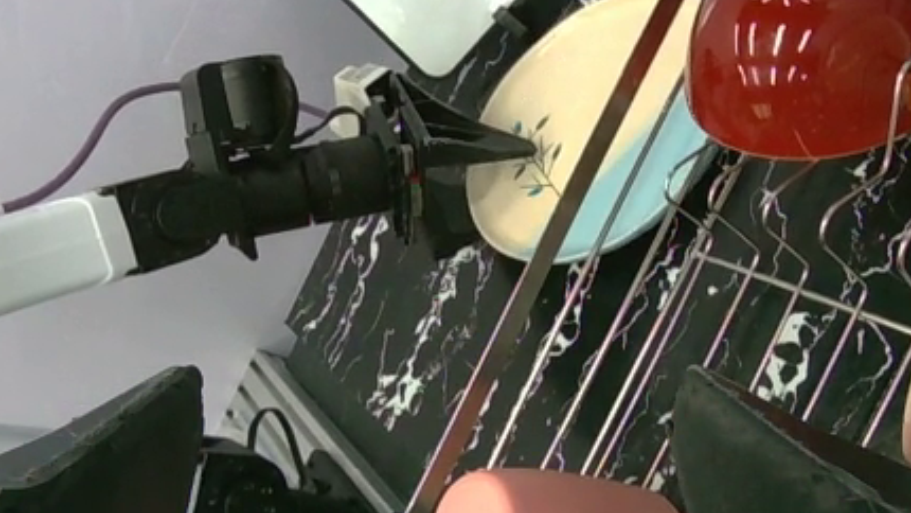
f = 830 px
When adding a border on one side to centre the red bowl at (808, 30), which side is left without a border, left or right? left
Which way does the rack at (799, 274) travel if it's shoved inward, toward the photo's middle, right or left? left
